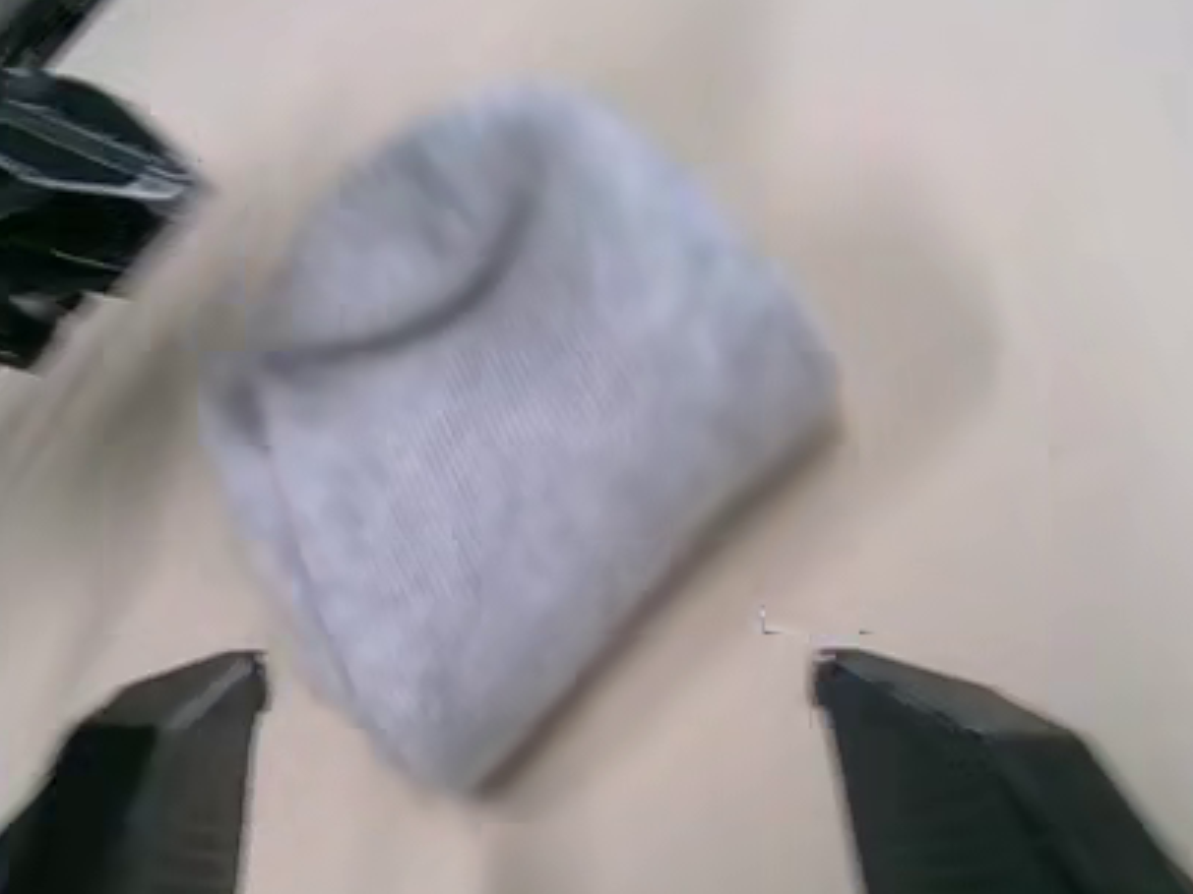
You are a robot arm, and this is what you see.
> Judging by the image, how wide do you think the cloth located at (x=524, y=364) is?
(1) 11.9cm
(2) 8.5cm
2
